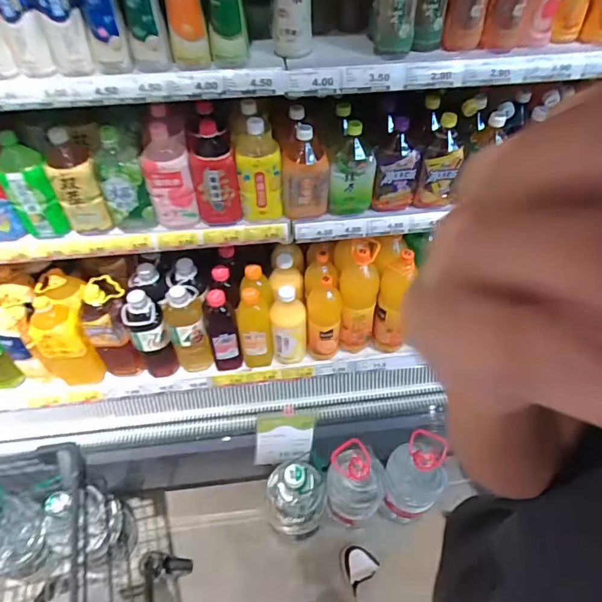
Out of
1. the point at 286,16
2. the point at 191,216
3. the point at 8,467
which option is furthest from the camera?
the point at 8,467

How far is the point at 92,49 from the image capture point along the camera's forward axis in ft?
2.15

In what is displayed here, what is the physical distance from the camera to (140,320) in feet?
3.34

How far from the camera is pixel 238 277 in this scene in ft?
4.04

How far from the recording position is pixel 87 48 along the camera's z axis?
2.142ft

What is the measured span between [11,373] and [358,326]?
0.87m

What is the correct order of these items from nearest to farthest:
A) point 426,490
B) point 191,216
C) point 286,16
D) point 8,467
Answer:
point 286,16 < point 191,216 < point 8,467 < point 426,490

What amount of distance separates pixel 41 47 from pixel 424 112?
0.69 metres

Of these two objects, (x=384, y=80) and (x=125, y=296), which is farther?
(x=125, y=296)

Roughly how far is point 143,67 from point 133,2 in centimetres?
8.8

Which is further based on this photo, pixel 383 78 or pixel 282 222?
pixel 282 222

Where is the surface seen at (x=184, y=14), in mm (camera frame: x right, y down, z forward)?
(-166, -410, 644)

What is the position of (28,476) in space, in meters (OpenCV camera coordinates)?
(-0.657, 0.424, 1.086)

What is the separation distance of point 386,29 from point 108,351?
956 mm

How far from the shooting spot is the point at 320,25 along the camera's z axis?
0.80 meters

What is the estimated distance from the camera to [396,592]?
0.57 metres

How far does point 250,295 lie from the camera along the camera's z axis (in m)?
1.07

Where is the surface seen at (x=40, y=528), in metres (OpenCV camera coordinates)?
(-0.634, 0.555, 1.097)

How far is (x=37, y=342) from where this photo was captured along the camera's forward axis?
1004 mm

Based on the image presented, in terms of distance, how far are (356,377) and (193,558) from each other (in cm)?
67.2

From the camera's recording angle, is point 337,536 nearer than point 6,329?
No

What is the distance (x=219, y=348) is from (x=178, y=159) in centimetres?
48.7

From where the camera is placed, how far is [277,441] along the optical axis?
1.14 metres
